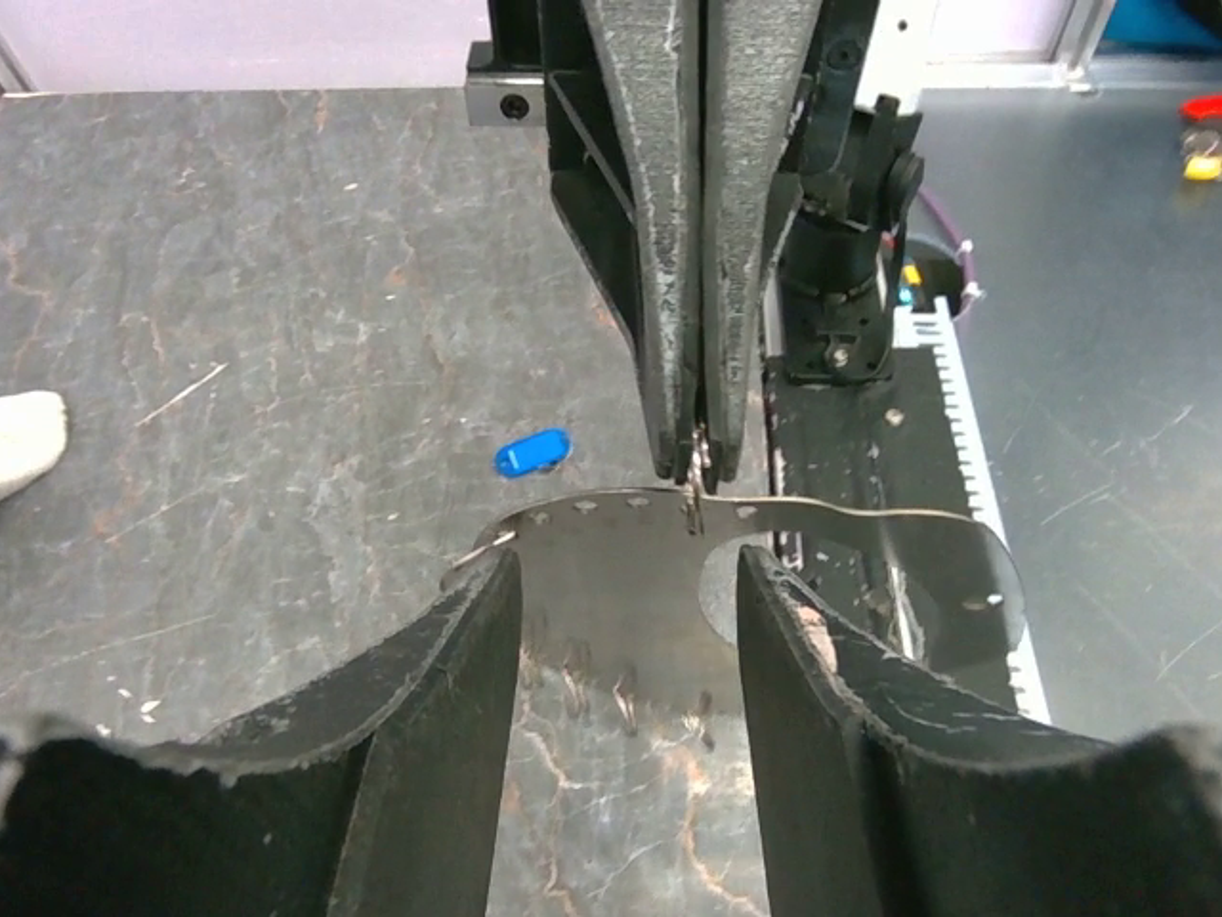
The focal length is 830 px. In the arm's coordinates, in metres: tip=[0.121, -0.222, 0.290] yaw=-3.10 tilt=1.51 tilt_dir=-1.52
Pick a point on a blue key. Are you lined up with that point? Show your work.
Blue key: pixel (541, 449)
Spot straight below the gripper: (661, 864)
Error right in the image ≈ -0.068 m
Error up in the image ≈ 0.234 m
Image right, in the arm's axes = (cos(yaw), sin(yaw)) = (cos(-3.10), sin(-3.10)) = (-0.999, -0.042)
Image up, in the arm's axes = (-sin(yaw), cos(yaw)) = (0.042, -0.999)
Move = error right × image right + error up × image up = -0.068 × (-0.999, -0.042) + 0.234 × (0.042, -0.999) = (0.078, -0.231) m
New position = tip + move = (0.121, -0.222) + (0.078, -0.231) = (0.199, -0.453) m
Length of the move = √(0.078² + (-0.231)²) = 0.244 m
Lined up (within 0.02 m)? 0.244 ≥ 0.02, so no
